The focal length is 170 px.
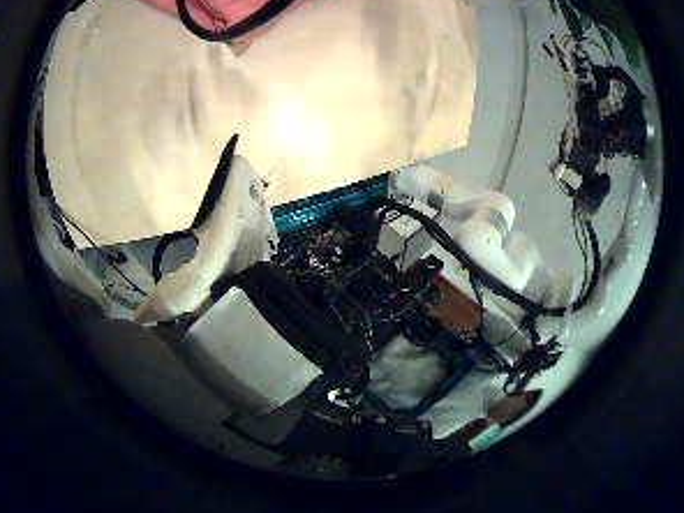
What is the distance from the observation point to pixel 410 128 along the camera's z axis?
0.987 ft

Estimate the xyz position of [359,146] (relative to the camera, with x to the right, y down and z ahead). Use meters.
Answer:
(0.033, -0.193, 0.274)

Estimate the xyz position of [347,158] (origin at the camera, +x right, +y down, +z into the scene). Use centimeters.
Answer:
(1.1, -17.1, 28.1)

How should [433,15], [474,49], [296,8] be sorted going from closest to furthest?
[296,8], [433,15], [474,49]

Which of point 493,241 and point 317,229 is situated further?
point 317,229

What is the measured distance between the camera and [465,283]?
1391 mm

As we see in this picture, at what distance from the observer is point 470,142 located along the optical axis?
764 mm

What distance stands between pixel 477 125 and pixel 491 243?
0.960m

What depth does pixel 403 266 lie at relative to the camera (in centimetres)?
148.4

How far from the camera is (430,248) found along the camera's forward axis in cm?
159.1

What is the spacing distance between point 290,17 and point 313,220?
1.296ft

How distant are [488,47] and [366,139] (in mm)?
1047

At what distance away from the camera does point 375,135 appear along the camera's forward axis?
0.889 feet

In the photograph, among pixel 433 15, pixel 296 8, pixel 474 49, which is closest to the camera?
pixel 296 8

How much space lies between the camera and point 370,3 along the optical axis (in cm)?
6.3

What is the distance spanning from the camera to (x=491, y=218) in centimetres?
27.5

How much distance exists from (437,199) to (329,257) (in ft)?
1.360

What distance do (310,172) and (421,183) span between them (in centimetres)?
28.2

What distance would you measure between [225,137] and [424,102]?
419 millimetres

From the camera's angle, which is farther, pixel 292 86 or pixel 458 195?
pixel 458 195

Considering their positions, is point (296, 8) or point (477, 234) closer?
point (296, 8)

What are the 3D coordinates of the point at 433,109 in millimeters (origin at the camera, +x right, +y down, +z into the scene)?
(241, -332, 293)

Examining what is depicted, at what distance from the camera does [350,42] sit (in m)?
0.118
